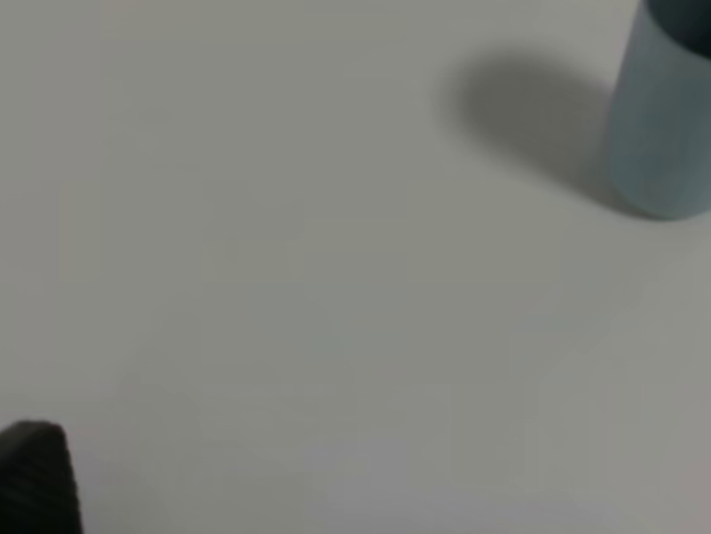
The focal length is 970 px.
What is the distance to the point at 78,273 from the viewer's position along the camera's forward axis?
36.2 centimetres

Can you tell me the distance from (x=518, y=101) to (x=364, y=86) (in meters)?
0.068

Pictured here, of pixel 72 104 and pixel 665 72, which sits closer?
pixel 665 72

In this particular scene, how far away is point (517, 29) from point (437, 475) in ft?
0.743

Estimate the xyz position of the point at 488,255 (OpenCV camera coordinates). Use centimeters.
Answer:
(5.1, -0.4, 36.9)

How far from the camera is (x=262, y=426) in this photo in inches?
12.72

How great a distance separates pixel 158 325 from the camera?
1.140ft

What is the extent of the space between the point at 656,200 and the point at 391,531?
166 millimetres

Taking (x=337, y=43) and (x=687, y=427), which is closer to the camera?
(x=687, y=427)

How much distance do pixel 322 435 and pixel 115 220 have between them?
123 mm

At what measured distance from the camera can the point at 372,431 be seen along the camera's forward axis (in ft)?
1.056

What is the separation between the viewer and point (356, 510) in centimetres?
30.4

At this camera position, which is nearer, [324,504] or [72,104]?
[324,504]

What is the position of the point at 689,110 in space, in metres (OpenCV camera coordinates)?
(0.115, -0.054, 0.328)

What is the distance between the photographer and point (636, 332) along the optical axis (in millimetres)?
348

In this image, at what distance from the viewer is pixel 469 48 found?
1.435 feet

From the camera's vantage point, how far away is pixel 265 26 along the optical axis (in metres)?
0.444

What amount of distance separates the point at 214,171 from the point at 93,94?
2.72 inches

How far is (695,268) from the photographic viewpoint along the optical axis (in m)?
0.366

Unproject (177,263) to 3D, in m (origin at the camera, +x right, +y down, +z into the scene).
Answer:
(-0.066, -0.001, 0.365)

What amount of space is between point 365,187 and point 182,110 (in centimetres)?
8.7
